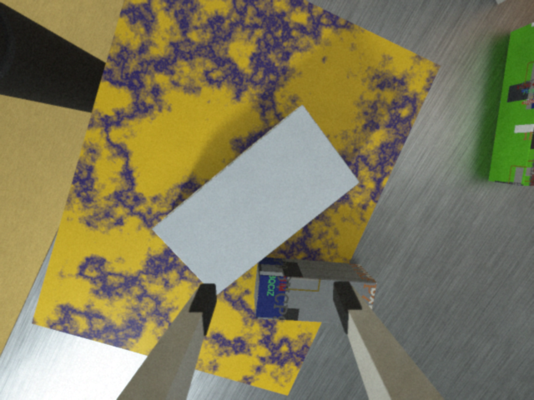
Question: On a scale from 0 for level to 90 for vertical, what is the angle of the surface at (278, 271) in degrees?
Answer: 90

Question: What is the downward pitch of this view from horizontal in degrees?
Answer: 78

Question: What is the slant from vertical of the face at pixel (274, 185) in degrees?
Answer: 90

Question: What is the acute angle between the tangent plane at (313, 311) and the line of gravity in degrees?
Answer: 90

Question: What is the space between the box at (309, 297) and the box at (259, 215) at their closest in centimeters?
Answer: 1.5

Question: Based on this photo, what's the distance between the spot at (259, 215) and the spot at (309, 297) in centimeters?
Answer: 10.7

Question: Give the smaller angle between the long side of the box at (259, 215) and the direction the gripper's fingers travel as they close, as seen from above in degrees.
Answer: 37

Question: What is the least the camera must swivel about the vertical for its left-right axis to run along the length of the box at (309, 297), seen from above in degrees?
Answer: 6

